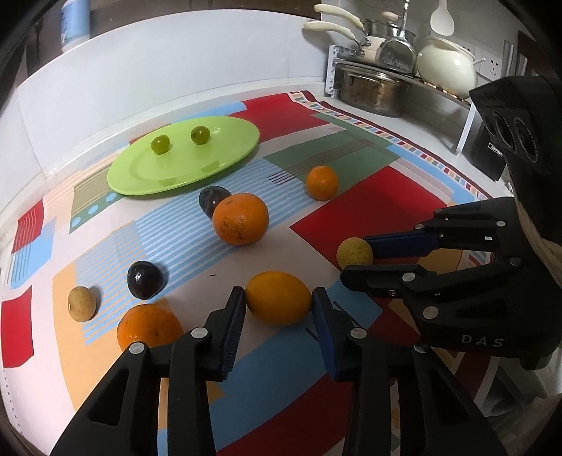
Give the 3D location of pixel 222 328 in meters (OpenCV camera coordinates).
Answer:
(-0.023, 0.037, 0.080)

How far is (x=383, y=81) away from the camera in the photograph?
1.186 ft

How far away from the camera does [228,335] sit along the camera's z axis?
78 mm

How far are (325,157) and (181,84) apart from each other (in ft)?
1.001

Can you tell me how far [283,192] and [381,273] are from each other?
128mm

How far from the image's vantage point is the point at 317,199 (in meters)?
0.198

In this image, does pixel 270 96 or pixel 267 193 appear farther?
pixel 270 96

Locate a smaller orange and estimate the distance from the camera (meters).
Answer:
(321, 182), 0.183 meters

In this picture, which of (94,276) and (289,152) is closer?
(94,276)

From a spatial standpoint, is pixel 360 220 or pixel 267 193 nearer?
pixel 360 220

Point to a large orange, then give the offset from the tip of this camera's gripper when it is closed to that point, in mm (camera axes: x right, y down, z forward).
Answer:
(241, 218), offset (-24, -47, 10)

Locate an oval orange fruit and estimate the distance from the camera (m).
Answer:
(279, 297), 0.105 m

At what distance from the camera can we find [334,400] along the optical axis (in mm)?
93

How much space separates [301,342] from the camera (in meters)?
0.117

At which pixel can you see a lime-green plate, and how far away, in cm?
(148, 175), 22.4 cm

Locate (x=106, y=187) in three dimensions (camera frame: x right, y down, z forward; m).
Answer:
(-0.237, -0.070, 0.222)

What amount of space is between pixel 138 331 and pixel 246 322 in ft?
0.211

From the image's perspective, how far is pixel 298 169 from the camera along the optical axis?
9.25 inches

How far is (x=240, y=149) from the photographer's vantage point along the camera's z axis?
23.3 cm

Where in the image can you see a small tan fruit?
(82, 303)

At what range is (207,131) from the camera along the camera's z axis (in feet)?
0.867

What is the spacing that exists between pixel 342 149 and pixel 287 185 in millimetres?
123

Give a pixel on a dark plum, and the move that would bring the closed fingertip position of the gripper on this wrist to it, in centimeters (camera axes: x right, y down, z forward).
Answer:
[211,200], offset (-5.3, -6.5, 3.5)
